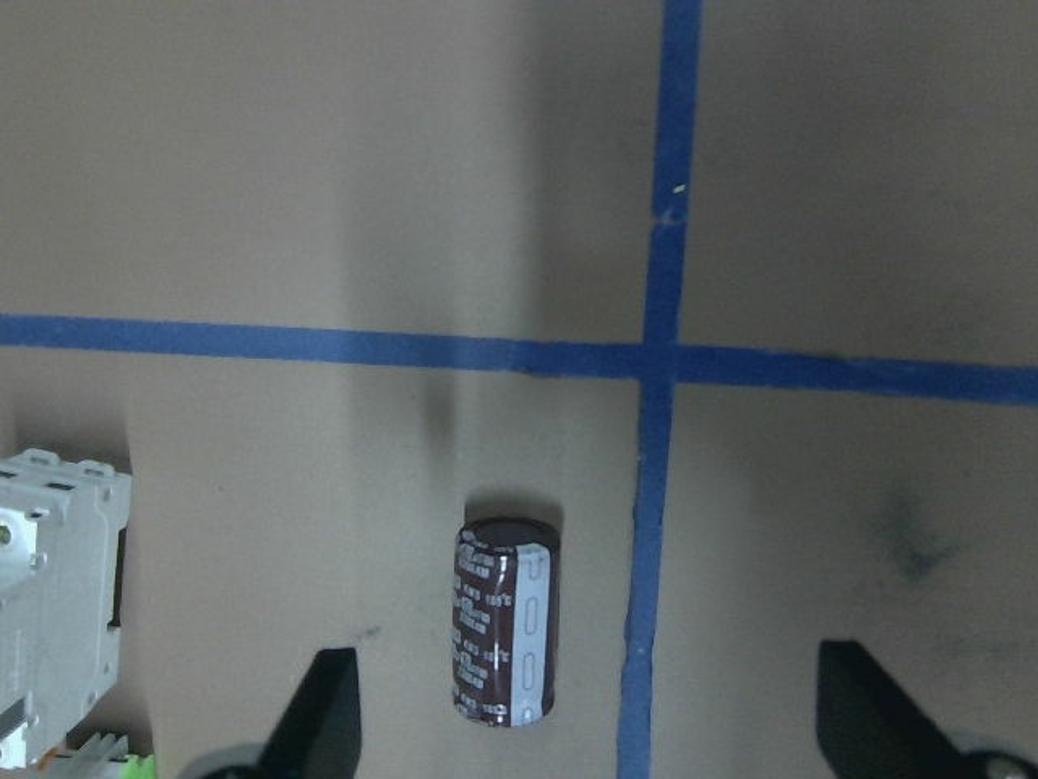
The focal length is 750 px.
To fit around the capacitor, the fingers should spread 2.8 cm.
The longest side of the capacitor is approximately 5.7 cm.
